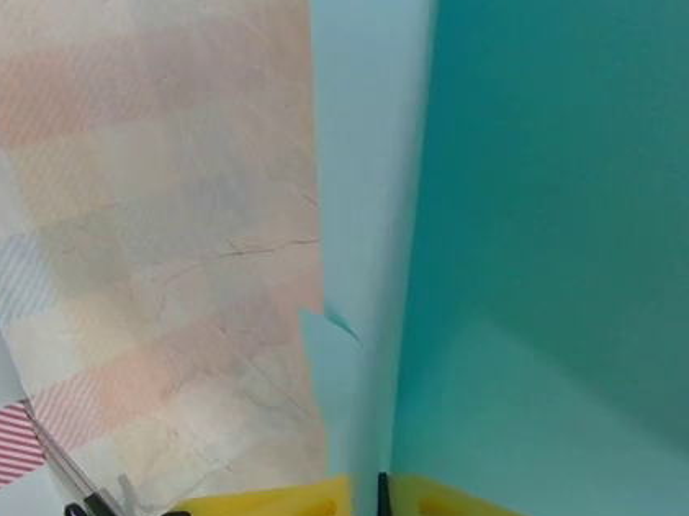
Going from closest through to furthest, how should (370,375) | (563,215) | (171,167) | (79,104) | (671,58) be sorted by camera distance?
(671,58) → (563,215) → (370,375) → (171,167) → (79,104)

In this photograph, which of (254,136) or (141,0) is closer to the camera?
(254,136)

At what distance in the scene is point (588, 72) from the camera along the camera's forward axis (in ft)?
0.278

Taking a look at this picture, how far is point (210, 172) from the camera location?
0.181m

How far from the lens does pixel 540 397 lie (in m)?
0.113

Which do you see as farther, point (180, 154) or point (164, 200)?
point (164, 200)

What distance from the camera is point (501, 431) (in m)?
0.126

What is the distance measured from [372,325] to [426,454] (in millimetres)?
33

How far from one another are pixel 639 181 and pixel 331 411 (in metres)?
0.114

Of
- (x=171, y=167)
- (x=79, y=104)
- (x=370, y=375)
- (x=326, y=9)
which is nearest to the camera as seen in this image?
(x=326, y=9)

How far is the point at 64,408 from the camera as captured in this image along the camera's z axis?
0.510m

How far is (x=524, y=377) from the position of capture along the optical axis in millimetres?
115

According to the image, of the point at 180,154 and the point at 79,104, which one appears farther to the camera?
the point at 79,104

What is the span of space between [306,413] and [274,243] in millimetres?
54

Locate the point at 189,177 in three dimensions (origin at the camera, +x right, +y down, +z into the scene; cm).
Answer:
(-4.6, -2.4, 19.2)

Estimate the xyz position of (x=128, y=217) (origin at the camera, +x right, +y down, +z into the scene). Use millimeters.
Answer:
(-81, -15, 245)

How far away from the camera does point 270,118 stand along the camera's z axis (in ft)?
0.488

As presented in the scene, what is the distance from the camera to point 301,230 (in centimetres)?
15.5

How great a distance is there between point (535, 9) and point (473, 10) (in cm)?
1.1

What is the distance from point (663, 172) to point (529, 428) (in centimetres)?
5.7

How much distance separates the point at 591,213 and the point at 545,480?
5.6cm

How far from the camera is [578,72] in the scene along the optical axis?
0.282 feet

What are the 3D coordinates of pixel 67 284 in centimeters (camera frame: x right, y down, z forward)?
(-15.1, 1.4, 35.6)
